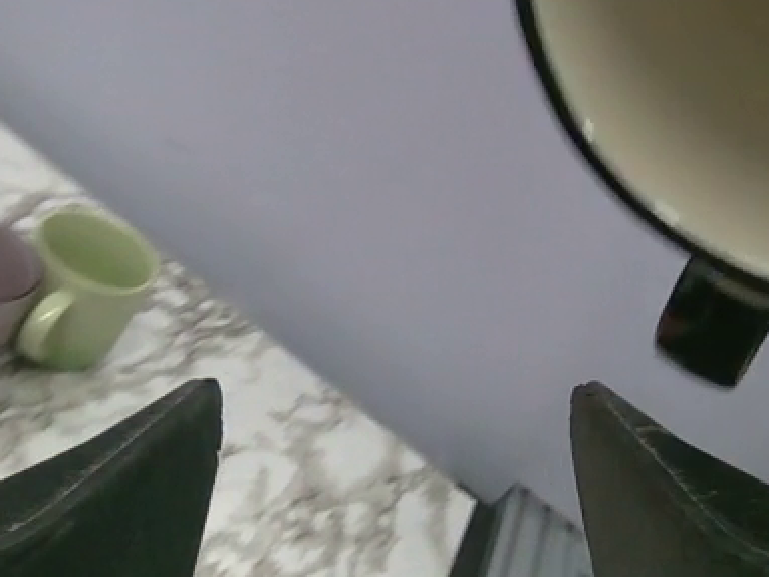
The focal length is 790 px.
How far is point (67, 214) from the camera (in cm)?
56.9
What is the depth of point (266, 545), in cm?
56.7
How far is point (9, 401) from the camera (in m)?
0.528
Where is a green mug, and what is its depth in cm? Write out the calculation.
Location: (97, 262)
Edges: (42, 363), (113, 219)
Size in pixels = √((113 − 42)² + (363 − 219)²) = 161 px
Physical size ≈ 11.8 cm
Depth = focal length × physical size / size in pixels = 790 × 11.8 / 161 = 57.9 cm
